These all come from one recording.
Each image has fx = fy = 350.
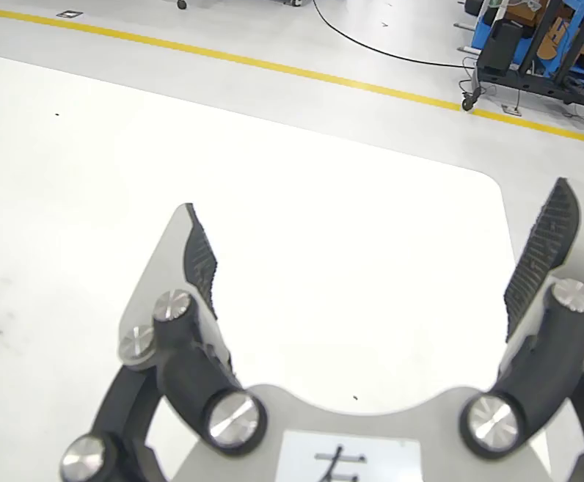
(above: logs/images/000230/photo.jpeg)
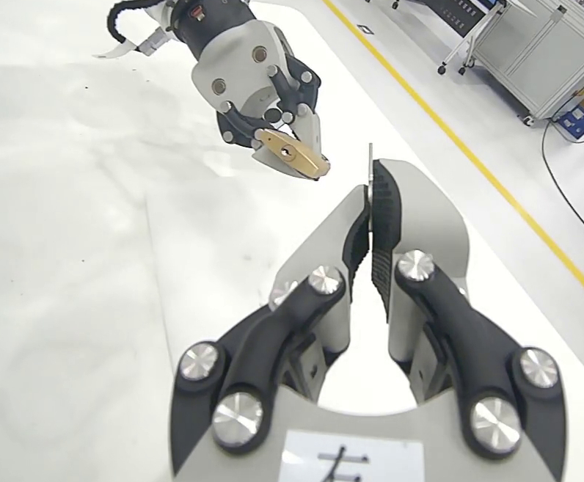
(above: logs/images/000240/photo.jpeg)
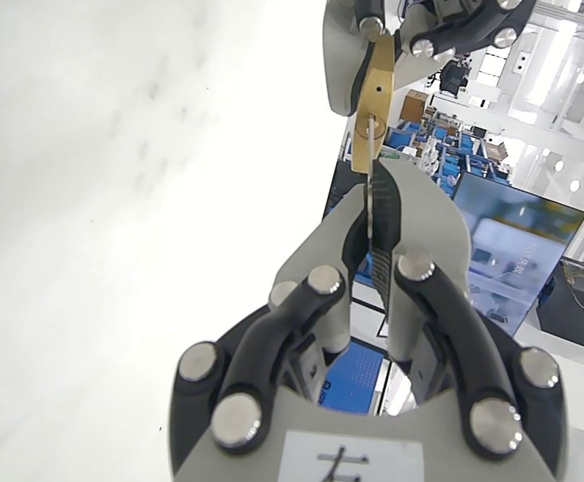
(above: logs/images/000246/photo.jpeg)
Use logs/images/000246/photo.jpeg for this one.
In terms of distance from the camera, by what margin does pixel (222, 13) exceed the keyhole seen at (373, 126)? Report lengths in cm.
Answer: 6.1
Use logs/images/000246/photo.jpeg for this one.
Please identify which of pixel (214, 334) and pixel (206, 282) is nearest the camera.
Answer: pixel (206, 282)
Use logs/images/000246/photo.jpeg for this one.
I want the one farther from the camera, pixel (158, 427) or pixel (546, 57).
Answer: pixel (546, 57)
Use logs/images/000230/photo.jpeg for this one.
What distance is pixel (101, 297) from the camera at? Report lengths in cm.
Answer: 32.3
